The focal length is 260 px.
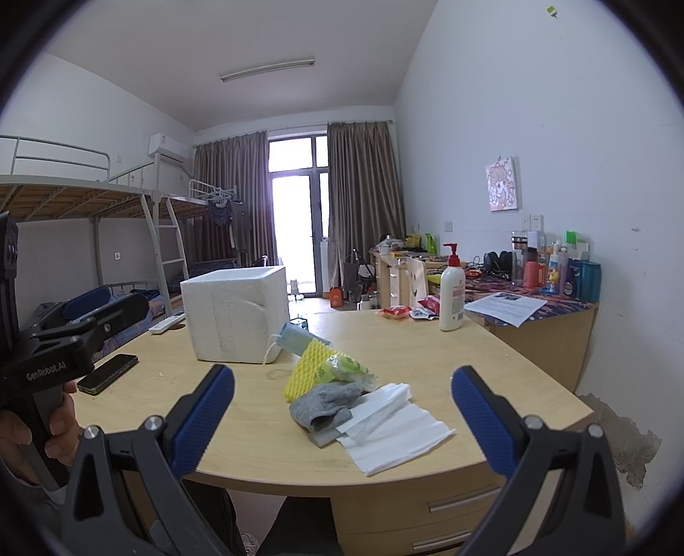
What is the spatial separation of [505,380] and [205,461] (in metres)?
0.43

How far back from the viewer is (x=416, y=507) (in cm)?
20.8

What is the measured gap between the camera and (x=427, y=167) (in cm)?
248.7

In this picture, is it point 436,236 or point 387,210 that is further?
point 387,210

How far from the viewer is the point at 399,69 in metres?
2.39

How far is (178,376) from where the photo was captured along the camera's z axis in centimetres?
40.0

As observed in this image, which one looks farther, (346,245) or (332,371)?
(346,245)

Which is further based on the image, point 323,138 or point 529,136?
point 323,138

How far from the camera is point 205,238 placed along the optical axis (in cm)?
381.9

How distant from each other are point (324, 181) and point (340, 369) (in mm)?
3959

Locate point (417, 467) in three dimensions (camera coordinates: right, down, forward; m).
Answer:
(0.076, 0.178, 0.213)

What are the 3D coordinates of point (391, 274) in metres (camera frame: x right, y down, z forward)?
(0.413, -0.138, 2.161)

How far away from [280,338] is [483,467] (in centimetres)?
34.0

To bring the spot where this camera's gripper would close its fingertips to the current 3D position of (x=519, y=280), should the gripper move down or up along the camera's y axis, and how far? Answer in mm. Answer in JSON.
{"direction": "up", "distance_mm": 83}

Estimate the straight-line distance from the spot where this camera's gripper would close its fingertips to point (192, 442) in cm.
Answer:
8.2

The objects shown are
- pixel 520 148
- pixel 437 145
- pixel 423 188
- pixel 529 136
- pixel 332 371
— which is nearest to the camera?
pixel 332 371

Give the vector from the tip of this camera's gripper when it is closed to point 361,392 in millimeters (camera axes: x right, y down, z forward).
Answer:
(26, 107, 223)

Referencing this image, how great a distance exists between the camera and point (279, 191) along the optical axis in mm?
3874

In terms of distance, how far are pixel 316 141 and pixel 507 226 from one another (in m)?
3.46

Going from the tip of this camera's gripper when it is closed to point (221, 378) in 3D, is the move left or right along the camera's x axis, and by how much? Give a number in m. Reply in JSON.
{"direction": "left", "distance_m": 0.051}

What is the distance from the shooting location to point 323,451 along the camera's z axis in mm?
247

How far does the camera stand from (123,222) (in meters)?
2.20

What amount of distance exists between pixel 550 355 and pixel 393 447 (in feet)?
2.39

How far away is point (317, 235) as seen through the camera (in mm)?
3985

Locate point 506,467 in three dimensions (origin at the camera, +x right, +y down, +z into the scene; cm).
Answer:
(5.1, 5.5, 5.6)

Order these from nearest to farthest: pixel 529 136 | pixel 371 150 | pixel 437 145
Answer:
pixel 529 136
pixel 437 145
pixel 371 150

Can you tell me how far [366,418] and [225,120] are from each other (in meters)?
4.75
